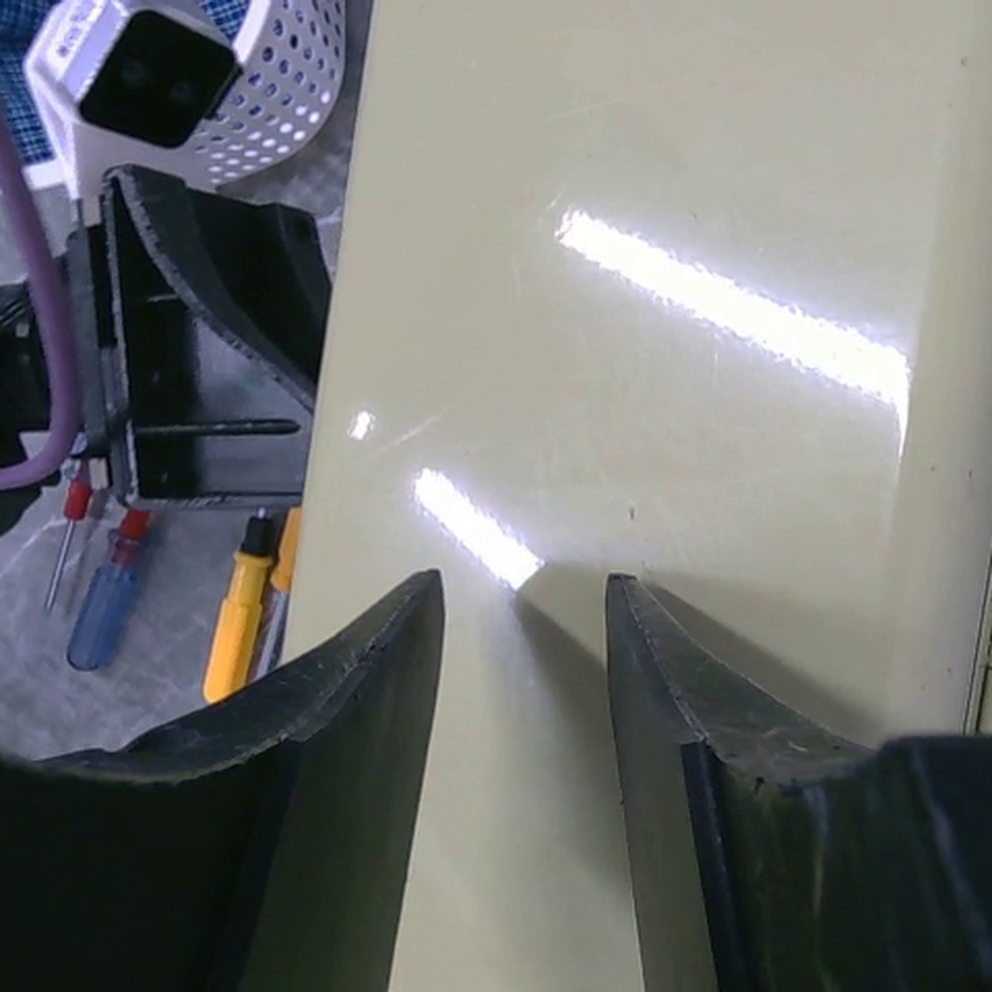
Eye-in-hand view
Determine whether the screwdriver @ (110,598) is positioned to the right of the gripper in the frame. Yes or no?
no
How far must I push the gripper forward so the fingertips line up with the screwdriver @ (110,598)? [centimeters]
15.4 centimeters
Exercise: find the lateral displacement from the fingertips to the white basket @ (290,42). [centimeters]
left 11.4 centimeters
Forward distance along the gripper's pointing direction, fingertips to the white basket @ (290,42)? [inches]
11.9 inches
